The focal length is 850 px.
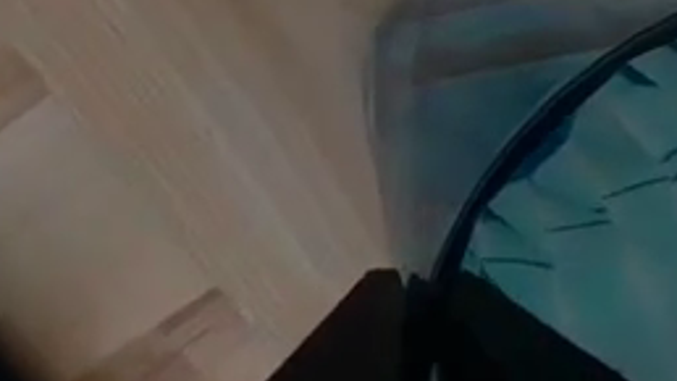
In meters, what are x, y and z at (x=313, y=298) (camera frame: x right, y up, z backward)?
(-0.008, -0.035, -0.277)

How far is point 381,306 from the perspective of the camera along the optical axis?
92 millimetres

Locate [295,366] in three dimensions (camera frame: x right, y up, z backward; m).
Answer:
(-0.004, -0.016, -0.078)

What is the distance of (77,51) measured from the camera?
250 millimetres

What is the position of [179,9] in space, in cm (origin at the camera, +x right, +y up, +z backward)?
(-4.6, 5.3, -24.5)

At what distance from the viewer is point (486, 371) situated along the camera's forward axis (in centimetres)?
8.0

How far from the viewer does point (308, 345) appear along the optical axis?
82mm

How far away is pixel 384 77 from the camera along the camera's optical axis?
0.807 feet

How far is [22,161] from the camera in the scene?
305 mm

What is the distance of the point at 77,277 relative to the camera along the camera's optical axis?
321 mm

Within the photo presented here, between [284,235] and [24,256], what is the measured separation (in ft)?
0.367

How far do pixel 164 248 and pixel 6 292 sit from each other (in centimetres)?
6.4

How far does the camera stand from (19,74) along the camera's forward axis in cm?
29.4

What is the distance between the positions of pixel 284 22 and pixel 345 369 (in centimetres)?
18.2

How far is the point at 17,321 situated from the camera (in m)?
0.328
